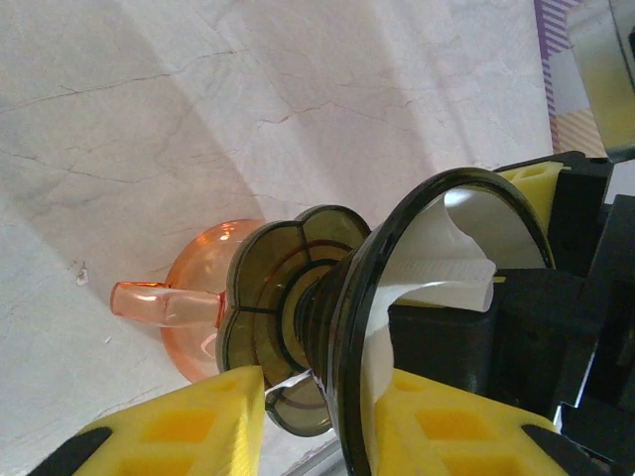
Prompt: Work out how far the point at x=539, y=98 is from the camera's viewpoint. Use millimetres.
Response: around 519 millimetres

Prompt: How far back from the lens is the point at x=501, y=358? Use millimetres.
Response: around 96 millimetres

Prompt: Is the camera closer to the point at x=83, y=286 than to the point at x=531, y=147? Answer yes or no.
Response: yes

Prompt: What's the range from the camera to the point at x=144, y=424? Use millimetres.
Response: around 64 millimetres

Prompt: Report the depth value at the point at x=359, y=202. Use millimetres.
Response: around 311 millimetres

Prompt: From this vantage point, how far off is the point at x=267, y=297? Use millimetres.
Response: around 154 millimetres

Prompt: Measure the straight-line distance from the point at x=501, y=358 to the point at x=531, y=147. Use millimetres.
Response: around 491 millimetres

